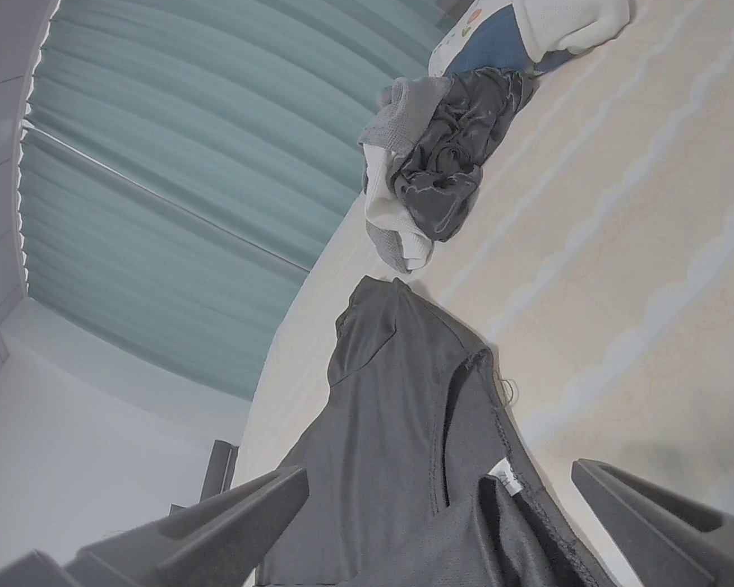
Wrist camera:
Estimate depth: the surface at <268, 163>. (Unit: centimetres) 153.7
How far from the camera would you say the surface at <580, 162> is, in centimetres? 17.4
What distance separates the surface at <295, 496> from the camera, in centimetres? 8.4
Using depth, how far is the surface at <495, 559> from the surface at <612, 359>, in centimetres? 11.0
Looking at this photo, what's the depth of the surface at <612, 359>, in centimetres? 10.1
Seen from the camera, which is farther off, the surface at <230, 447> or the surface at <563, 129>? surface at <230, 447>
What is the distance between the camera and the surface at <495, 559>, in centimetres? 9.1
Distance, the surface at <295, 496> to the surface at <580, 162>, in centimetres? 26.7
